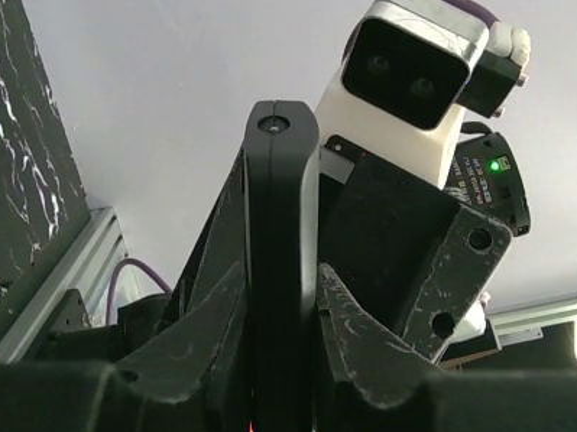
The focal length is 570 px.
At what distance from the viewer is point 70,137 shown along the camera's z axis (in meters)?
0.74

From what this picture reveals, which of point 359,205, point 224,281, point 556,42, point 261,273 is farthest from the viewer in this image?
point 556,42

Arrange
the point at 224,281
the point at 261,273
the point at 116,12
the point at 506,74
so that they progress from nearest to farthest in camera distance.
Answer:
1. the point at 261,273
2. the point at 224,281
3. the point at 506,74
4. the point at 116,12

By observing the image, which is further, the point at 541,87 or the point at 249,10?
the point at 541,87

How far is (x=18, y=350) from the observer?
45.9 cm

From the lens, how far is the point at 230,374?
82 mm

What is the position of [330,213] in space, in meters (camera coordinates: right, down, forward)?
(0.016, -0.001, 0.214)

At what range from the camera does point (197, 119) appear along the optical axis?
29.17 inches

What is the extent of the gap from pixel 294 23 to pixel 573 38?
14.42 inches

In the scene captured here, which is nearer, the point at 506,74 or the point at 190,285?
the point at 506,74

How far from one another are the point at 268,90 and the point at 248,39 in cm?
6.9

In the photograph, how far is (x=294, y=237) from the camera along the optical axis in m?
0.09

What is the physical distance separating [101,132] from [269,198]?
70.1 centimetres

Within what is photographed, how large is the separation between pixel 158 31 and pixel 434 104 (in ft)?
1.85

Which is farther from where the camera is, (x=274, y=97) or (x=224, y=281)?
(x=274, y=97)

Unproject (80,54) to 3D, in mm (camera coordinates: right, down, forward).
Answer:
(-260, -203, 697)

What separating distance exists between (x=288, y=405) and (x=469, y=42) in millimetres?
140

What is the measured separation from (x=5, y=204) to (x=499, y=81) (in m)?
0.44

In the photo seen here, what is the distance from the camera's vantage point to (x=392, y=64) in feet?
0.67

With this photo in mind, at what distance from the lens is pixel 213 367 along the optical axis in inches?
3.16

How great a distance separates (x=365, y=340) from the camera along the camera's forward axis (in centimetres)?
9.2

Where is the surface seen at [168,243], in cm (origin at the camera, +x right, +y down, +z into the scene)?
(-17.2, 3.9, 81.1)

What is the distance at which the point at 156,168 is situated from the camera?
2.508 ft
